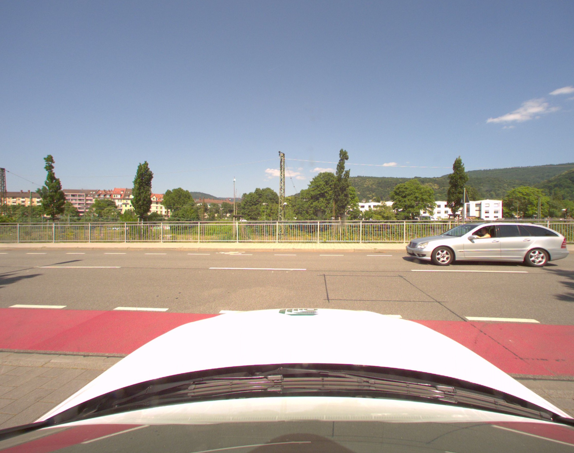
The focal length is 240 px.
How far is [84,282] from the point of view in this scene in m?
6.26

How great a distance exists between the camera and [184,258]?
376 inches

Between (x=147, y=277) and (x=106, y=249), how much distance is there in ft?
29.7

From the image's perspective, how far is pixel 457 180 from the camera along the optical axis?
46.5ft

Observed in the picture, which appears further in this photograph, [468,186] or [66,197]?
[66,197]

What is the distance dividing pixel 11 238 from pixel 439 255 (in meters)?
25.0

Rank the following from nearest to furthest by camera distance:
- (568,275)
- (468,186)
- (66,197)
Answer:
(568,275), (468,186), (66,197)

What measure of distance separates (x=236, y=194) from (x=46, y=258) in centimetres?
961

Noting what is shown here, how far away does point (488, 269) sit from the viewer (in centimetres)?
681

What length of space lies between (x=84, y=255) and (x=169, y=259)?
16.1 feet

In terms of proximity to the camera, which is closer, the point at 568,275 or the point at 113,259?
the point at 568,275

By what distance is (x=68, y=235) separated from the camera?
18602 mm

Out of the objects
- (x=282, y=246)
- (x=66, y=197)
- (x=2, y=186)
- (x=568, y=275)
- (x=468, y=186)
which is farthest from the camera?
(x=2, y=186)

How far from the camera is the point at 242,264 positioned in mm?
8274

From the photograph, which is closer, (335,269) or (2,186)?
(335,269)

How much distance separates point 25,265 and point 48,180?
538 inches

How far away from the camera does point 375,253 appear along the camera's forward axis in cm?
1052

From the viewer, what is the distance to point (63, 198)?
18.6m

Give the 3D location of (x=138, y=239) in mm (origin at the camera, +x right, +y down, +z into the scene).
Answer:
(-9641, 831, 15916)

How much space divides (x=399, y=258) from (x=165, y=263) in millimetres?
8593

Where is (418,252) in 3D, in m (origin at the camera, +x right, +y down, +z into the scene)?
(4.91, 0.96, 8.75)

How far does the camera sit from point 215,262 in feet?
28.4

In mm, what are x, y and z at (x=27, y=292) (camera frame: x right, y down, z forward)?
(-5664, 1415, 5485)
